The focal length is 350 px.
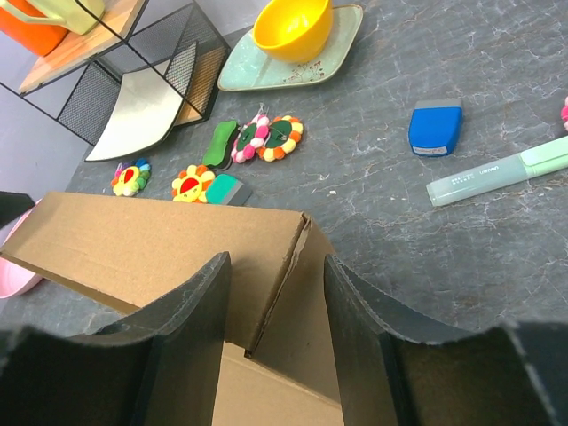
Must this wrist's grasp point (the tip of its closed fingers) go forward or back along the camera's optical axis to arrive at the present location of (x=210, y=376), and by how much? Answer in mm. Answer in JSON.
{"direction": "back", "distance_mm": 46}

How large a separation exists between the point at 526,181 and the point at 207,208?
0.255 meters

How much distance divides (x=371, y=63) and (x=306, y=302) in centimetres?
36.4

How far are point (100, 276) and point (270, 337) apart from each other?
112 mm

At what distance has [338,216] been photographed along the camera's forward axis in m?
0.349

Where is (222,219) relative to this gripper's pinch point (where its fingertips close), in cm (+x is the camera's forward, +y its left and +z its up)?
(2.1, 2.8, 1.8)

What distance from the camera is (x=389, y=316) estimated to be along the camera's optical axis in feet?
0.269

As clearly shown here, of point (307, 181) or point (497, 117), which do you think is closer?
point (497, 117)

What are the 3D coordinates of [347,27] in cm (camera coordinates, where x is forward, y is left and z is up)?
(45.0, -8.5, 24.5)

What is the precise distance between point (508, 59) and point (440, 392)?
385 mm

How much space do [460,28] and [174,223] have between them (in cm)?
37.9

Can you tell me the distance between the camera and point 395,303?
92 millimetres

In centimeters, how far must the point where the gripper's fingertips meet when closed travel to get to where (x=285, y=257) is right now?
1.0

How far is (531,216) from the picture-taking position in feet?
0.863

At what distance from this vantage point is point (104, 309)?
1.542ft

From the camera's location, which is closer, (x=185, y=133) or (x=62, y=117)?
(x=185, y=133)

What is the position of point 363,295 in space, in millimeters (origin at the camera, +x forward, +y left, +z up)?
(97, -23, -23)

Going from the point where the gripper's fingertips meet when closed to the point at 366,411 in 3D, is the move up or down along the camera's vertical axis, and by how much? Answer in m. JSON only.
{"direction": "down", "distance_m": 0.025}

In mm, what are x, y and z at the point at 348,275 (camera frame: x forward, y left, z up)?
(115, -22, -20)

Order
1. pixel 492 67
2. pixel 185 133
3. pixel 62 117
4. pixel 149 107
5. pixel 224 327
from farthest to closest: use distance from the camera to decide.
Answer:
pixel 62 117 > pixel 149 107 > pixel 185 133 > pixel 492 67 > pixel 224 327

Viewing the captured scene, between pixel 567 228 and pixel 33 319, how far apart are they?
69.3 centimetres

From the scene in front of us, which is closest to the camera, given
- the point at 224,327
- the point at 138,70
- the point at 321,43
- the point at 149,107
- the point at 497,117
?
the point at 224,327

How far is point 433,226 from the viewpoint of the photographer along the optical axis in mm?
297

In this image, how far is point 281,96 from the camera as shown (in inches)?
18.91

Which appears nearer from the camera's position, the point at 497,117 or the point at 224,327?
the point at 224,327

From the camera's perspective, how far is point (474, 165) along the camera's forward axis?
0.303 m

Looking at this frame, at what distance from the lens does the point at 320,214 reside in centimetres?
36.1
